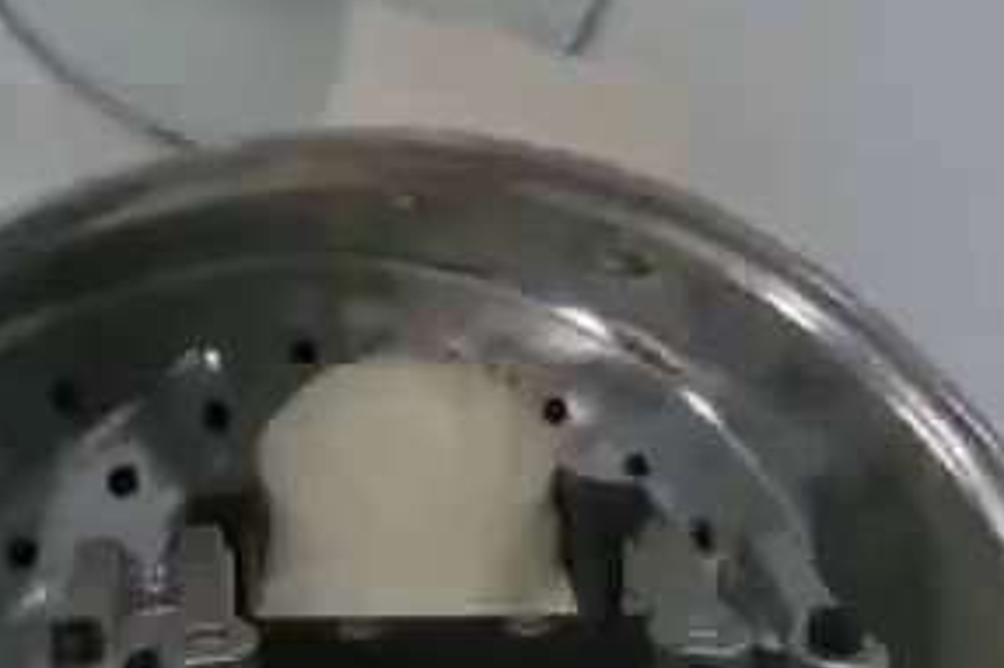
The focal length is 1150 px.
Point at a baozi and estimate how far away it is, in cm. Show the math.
Position in the image: (390, 487)
Opposite edges: (265, 491), (555, 485)
Apparent size = sqrt((555 - 265)**2 + (491 - 485)**2) = 290 px
Physical size ~ 4.8 cm
Depth = focal length * physical size / apparent size = 1150 * 4.8 / 290 = 19.0 cm
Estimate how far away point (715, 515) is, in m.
0.253
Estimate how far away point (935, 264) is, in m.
0.488
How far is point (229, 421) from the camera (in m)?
0.257
